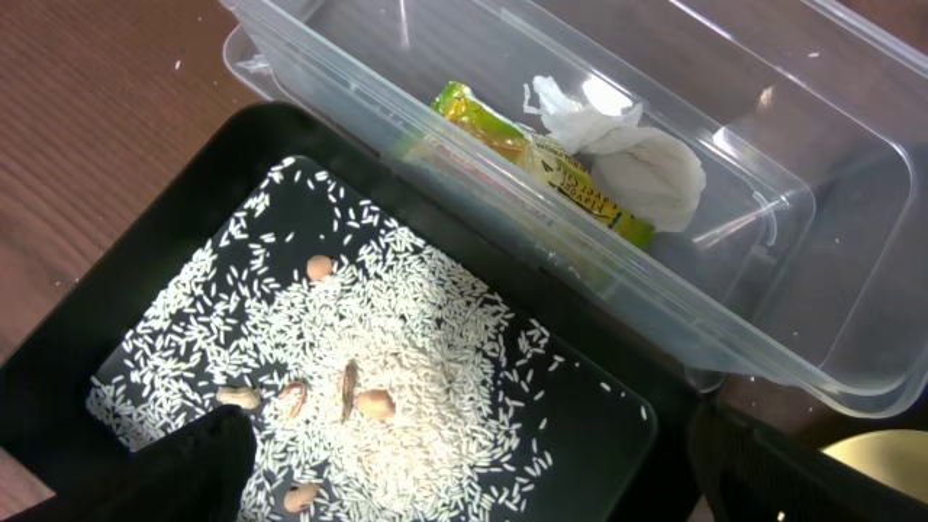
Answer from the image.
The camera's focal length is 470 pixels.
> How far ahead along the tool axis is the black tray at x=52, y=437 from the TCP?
82 mm
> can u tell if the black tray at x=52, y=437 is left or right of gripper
Left
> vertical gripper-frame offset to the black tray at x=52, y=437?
Down 90 mm
